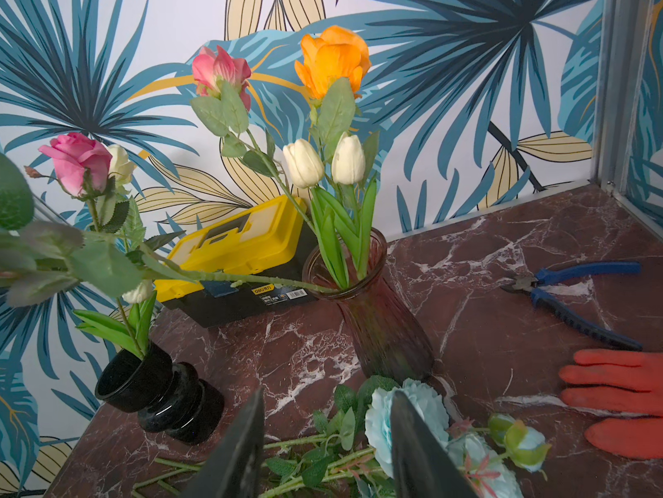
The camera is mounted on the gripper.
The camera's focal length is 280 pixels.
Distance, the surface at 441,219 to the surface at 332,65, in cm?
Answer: ~45.2 centimetres
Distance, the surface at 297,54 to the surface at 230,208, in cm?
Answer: ~35.4 centimetres
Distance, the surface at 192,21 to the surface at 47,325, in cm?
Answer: ~75.9 centimetres
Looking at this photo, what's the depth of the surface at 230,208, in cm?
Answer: ~67.6 centimetres
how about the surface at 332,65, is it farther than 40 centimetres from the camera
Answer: no
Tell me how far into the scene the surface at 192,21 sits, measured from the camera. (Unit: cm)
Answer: ~45.4 centimetres
